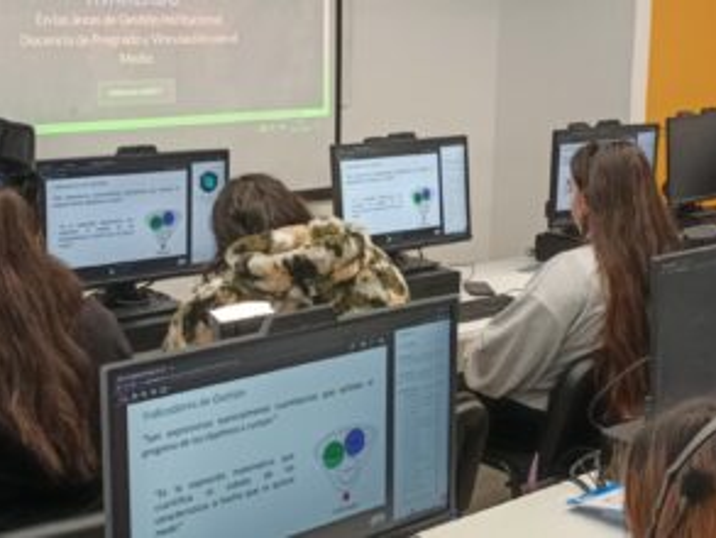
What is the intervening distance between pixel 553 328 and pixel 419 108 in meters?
3.84

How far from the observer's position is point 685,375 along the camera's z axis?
2233 millimetres

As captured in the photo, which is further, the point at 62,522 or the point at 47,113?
the point at 47,113

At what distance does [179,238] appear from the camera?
11.8 feet

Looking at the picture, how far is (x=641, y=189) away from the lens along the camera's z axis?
2901mm

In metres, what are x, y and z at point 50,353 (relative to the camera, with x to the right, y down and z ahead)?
(-0.49, 0.13, 2.16)

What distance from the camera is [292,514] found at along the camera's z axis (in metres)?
1.70

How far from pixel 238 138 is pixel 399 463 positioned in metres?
4.40

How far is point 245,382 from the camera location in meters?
1.59

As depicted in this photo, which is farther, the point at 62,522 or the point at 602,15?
the point at 602,15

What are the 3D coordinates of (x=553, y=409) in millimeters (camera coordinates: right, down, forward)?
(428, 308, 2974)

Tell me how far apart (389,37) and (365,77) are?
227mm

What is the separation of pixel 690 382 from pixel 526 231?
189 inches

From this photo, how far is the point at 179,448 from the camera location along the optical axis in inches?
61.0

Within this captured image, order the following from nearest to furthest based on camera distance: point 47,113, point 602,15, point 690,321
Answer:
point 690,321 < point 47,113 < point 602,15

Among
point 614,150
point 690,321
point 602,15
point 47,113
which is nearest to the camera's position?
point 690,321

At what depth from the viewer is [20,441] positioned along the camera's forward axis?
2142 millimetres

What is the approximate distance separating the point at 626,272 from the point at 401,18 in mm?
3879

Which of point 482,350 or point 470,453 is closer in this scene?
point 470,453

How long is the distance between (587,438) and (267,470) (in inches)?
59.6

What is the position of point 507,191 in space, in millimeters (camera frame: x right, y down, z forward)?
(775, -400, 7058)

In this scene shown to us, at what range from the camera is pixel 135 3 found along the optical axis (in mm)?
5529

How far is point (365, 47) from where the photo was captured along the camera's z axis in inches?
253
